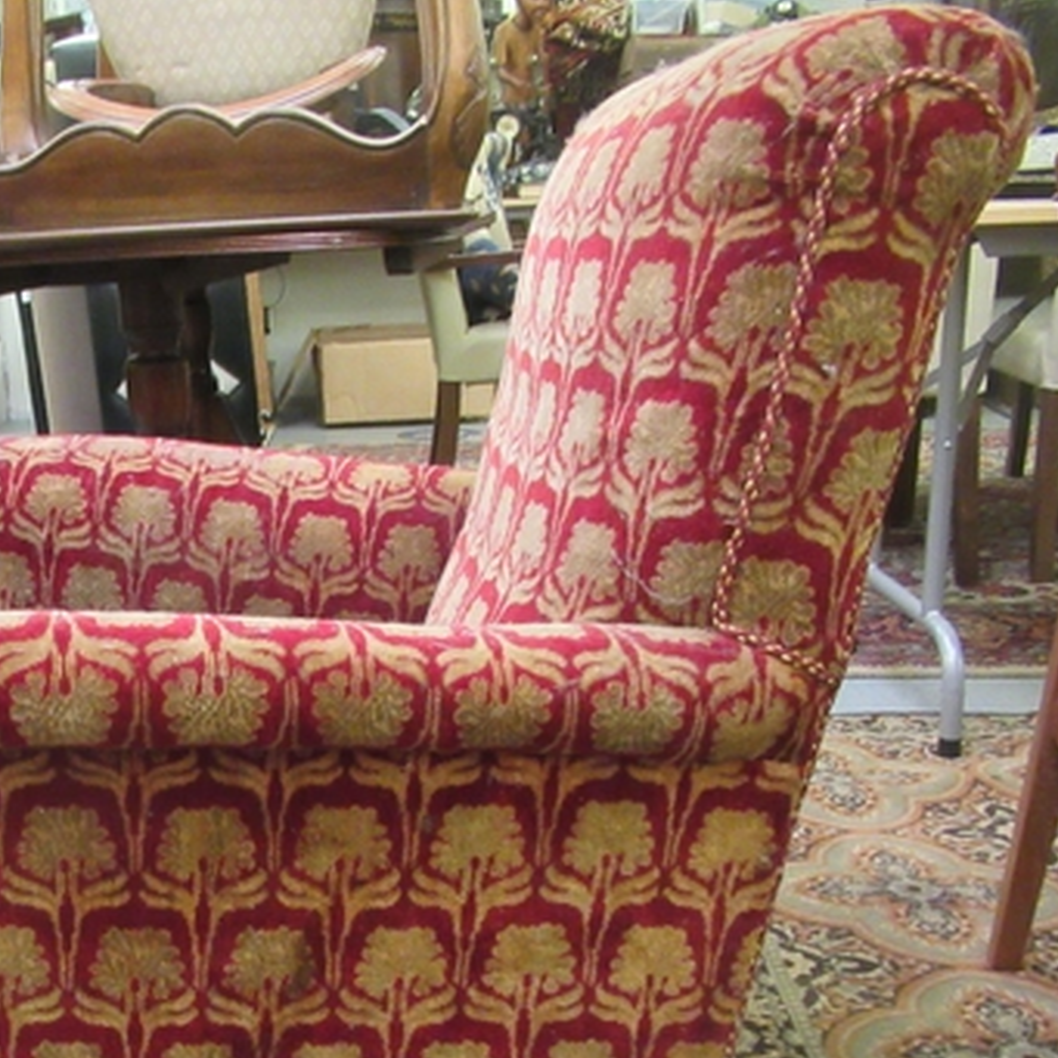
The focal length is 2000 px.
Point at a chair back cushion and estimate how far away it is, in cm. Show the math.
Location: (736, 330)
Edges: (575, 615), (916, 7)
Size in the image = √((916 − 575)² + (615 − 7)²) = 697 px
Real size ≈ 45.6 cm
Depth = focal length × real size / size in the image = 2000 × 45.6 / 697 = 130.8 cm
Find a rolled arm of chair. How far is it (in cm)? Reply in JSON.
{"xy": [215, 693], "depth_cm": 128.6}
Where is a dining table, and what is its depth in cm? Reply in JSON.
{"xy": [141, 286], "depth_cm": 207.8}
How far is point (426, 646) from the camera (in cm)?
130.3
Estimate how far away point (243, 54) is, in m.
2.022
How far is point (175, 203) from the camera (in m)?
1.878
